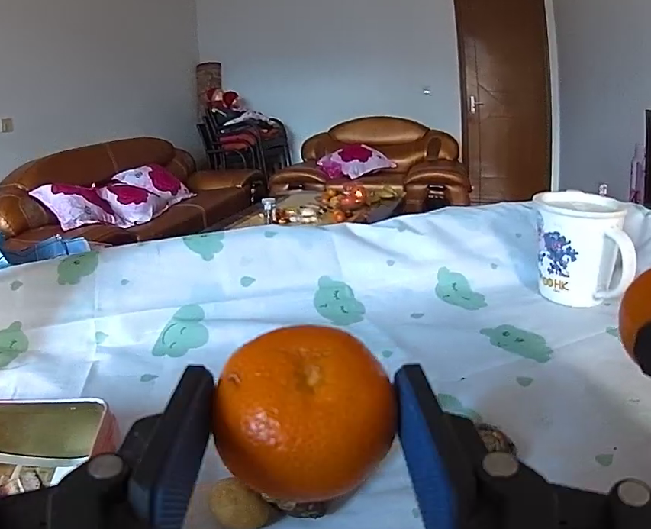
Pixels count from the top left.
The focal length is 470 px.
Does the surface at 410,2 fall at a range of less than 5.2 m from the camera?
Answer:
yes
How far away from the viewer does the surface at 161,315 sit?
Answer:
Looks like 0.40 m.
Please report the distance between the lens and the surface at 438,84.
Answer:
Looks like 4.03 m.
I want to know how far the surface at 568,179 is from the camera.
Answer:
I'd say 3.77 m.
The surface at 626,26 closer than the surface at 565,159?
Answer:
yes
Depth estimate for the surface at 66,110, please.
Answer:
Around 2.78 m.
Q: distance between the surface at 438,84 and the surface at 161,315?
Answer:
Approximately 4.20 m.
